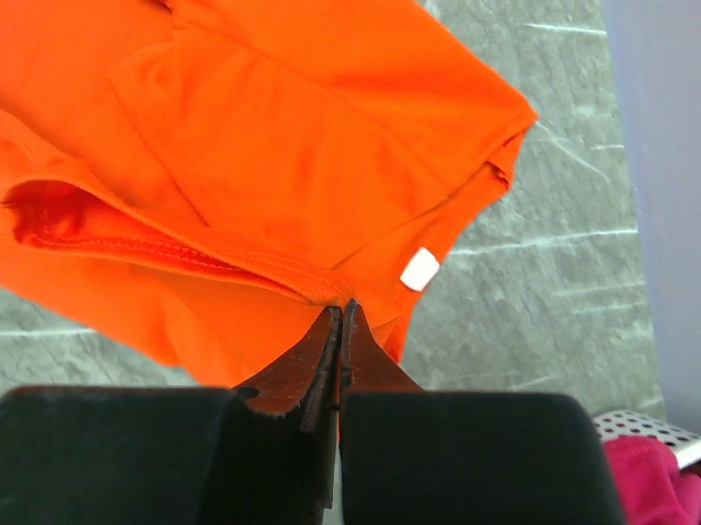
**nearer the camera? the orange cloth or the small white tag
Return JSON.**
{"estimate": "orange cloth"}

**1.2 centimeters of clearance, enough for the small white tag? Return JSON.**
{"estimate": false}

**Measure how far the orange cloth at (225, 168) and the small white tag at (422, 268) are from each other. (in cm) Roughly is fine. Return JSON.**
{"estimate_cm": 14}

